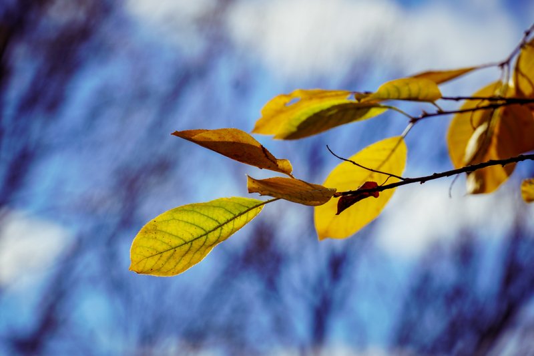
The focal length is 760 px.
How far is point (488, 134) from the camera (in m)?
0.39
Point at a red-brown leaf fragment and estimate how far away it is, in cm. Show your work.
Position in the image: (356, 196)
Edges: (336, 213), (378, 184)
Apparent span = √((378 − 336)² + (213 − 184)²) = 51 px
Physical span ≈ 2.1 cm
Depth = focal length × physical span ÷ apparent span = 760 × 2.1 ÷ 51 = 31.3 cm
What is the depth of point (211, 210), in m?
0.31
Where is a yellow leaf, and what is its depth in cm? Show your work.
Position in the image: (188, 234)
Edges: (131, 264), (265, 202)
Apparent span = √((265 − 131)² + (264 − 202)²) = 148 px
Physical span ≈ 6.1 cm
Depth = focal length × physical span ÷ apparent span = 760 × 6.1 ÷ 148 = 31.3 cm
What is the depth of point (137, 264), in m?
0.31
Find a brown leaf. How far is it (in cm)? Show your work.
Position in the image: (236, 147)
Edges: (175, 131), (292, 168)
Apparent span = √((292 − 175)² + (168 − 131)²) = 123 px
Physical span ≈ 4.8 cm
Depth = focal length × physical span ÷ apparent span = 760 × 4.8 ÷ 123 = 29.7 cm
